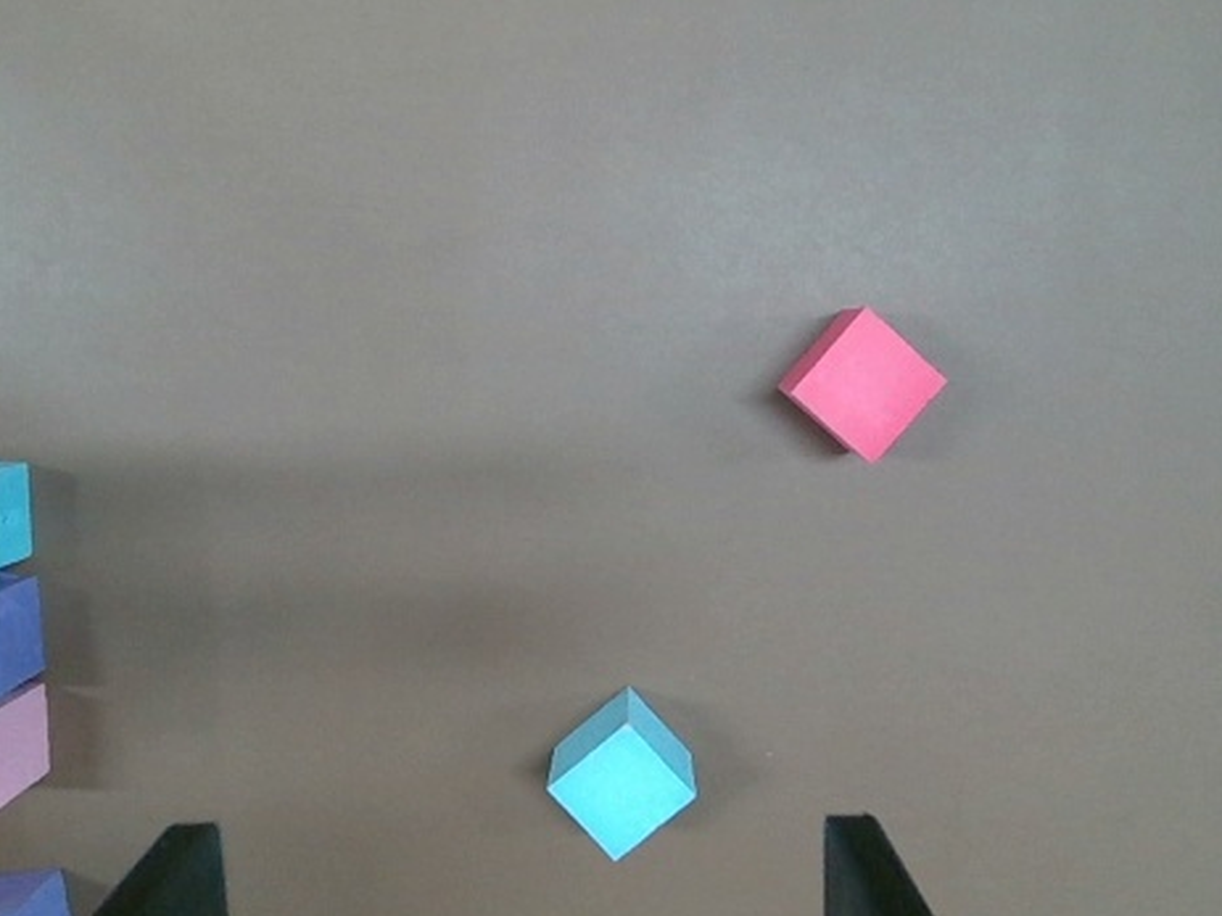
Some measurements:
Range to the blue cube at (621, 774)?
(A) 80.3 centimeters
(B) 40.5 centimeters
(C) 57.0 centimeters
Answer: (C) 57.0 centimeters
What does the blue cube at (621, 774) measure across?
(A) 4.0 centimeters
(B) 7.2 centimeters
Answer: (B) 7.2 centimeters
